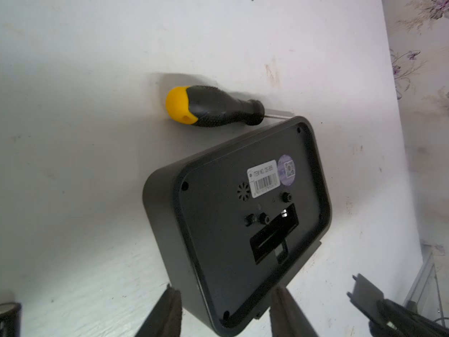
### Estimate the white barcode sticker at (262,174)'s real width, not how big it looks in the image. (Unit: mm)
roughly 19 mm

